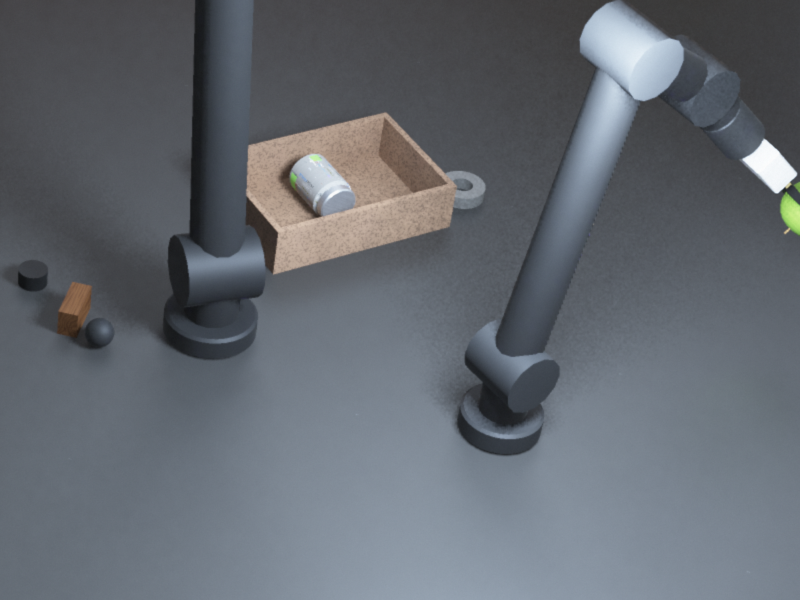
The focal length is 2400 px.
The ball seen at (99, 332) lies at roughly 3.20 m from the camera.
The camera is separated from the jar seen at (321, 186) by 3.48 m.
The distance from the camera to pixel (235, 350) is 3.24 m.
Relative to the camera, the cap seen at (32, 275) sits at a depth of 3.29 m.
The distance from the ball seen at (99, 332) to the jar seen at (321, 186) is 0.45 m.
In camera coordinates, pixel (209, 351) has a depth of 3.23 m.
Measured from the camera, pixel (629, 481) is 3.16 m away.
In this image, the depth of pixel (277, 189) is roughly 3.56 m.
